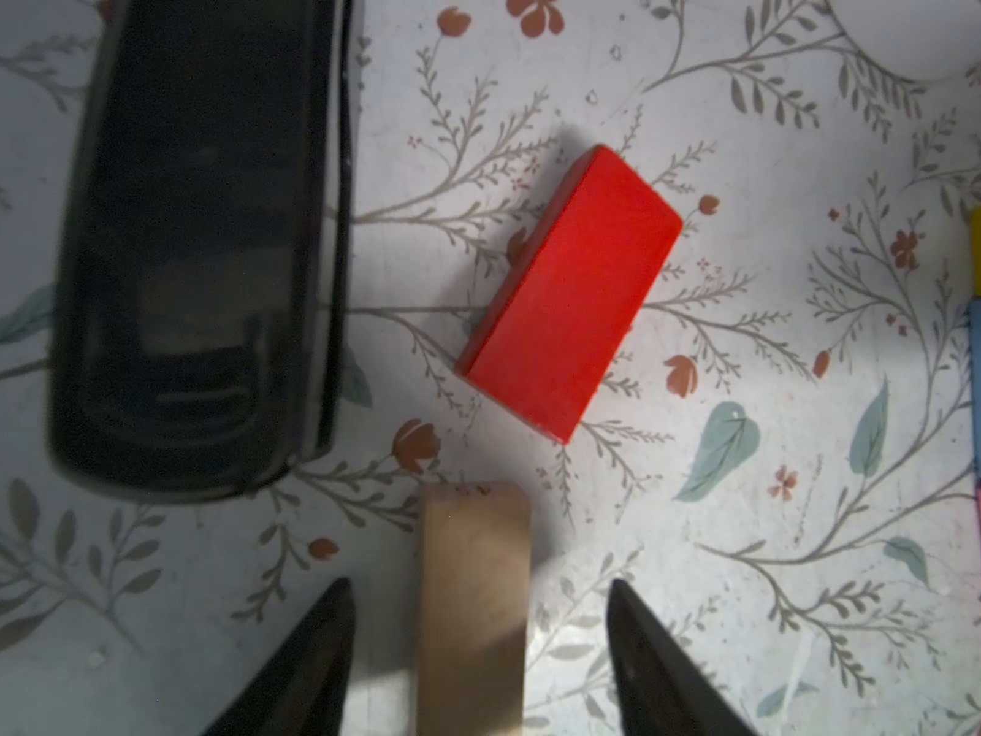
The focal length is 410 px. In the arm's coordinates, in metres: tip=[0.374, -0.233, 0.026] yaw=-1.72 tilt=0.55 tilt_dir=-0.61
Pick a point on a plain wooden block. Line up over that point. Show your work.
Plain wooden block: pixel (476, 517)
Going straight down, the gripper lands at: (478, 600)
Gap right in the picture ≈ -0.002 m
Gap up in the picture ≈ 0.020 m
Picture right, in the arm's axes = (cos(yaw), sin(yaw)) = (cos(-1.72), sin(-1.72)) = (-0.149, -0.989)
Picture up, in the arm's axes = (-sin(yaw), cos(yaw)) = (0.989, -0.149)
Move = gap right × picture right + gap up × picture up = -0.002 × (-0.149, -0.989) + 0.020 × (0.989, -0.149) = (0.020, -0.001) m
Goal = tip + move = (0.374, -0.233) + (0.020, -0.001) = (0.394, -0.234) m
Length of the move = √(0.020² + (-0.001)²) = 0.02002 m
Already lined up (within 0.02 m)? 0.02002 ≥ 0.02, so no
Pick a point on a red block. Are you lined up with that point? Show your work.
Red block: pixel (562, 310)
Going straight down, the gripper lands at: (478, 600)
Gap right in the picture ≈ 0.017 m
Gap up in the picture ≈ 0.062 m
Picture right, in the arm's axes = (cos(yaw), sin(yaw)) = (cos(-1.72), sin(-1.72)) = (-0.149, -0.989)
Picture up, in the arm's axes = (-sin(yaw), cos(yaw)) = (0.989, -0.149)
Move = gap right × picture right + gap up × picture up = 0.017 × (-0.149, -0.989) + 0.062 × (0.989, -0.149) = (0.059, -0.026) m
Goal = tip + move = (0.374, -0.233) + (0.059, -0.026) = (0.433, -0.259) m
Length of the move = √(0.059² + (-0.026)²) = 0.064 m
Lined up (within 0.02 m)? 0.064 ≥ 0.02, so no
